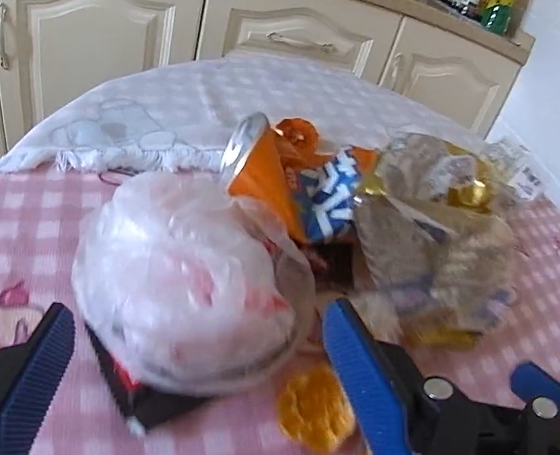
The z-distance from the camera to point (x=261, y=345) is 14.7 cm.
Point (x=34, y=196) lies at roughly 20.6 cm from the camera.
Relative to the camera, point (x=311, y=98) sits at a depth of 39.1 cm.
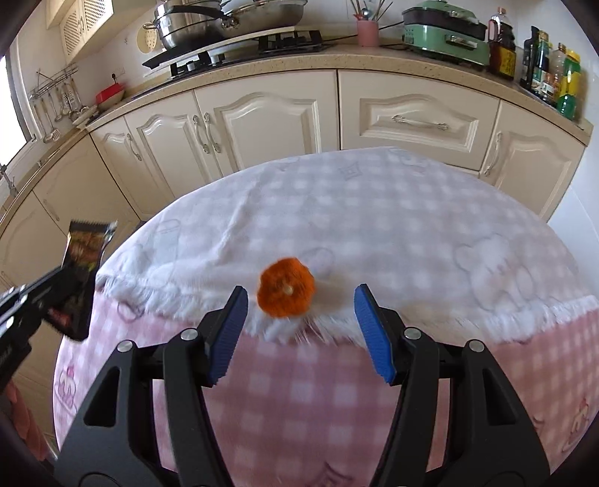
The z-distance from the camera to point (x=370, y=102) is 45.6 cm.
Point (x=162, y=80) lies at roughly 102.5 cm from the camera.
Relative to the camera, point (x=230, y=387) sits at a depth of 10.6 cm.
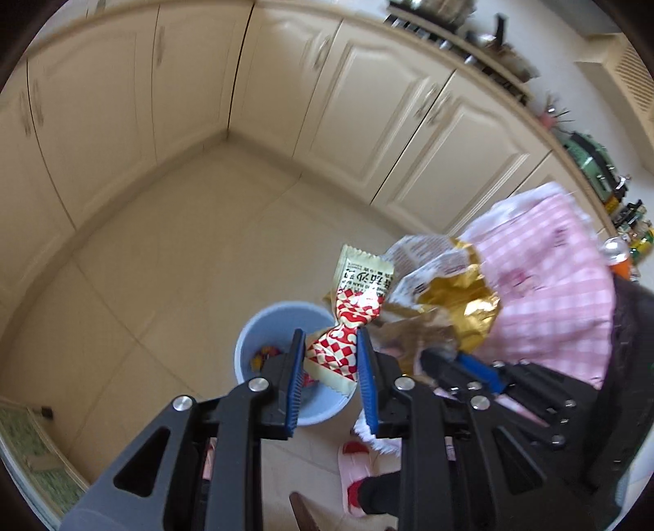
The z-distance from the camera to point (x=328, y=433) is 60.4 cm.
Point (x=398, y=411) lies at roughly 6.9 cm from the camera.
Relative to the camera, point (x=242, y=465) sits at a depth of 4.5 cm.
